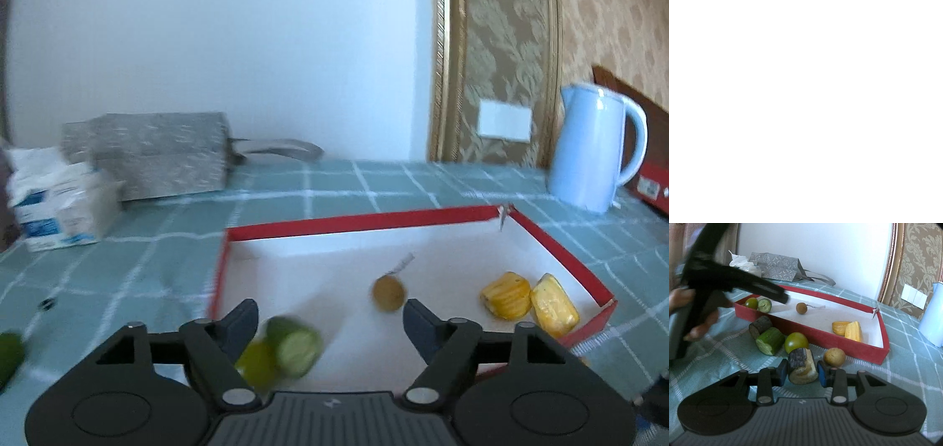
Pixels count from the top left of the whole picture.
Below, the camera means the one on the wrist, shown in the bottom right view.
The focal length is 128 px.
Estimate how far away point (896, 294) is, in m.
0.536
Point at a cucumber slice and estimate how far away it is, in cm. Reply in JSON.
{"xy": [764, 305], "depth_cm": 27.1}
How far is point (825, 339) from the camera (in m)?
0.198
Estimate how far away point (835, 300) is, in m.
0.350
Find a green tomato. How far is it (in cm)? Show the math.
Position in the image: (796, 342)
Opposite edges: (784, 345), (806, 338)
Apparent size = sqrt((806 - 784)^2 + (345 - 338)^2) = 23 px
Actual size: about 3.4 cm
Distance = focal length * actual size / apparent size = 128 * 3.4 / 23 = 18.9 cm
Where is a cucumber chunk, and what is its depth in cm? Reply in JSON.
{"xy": [770, 341], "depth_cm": 17.1}
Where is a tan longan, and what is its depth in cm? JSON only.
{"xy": [834, 357], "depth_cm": 16.8}
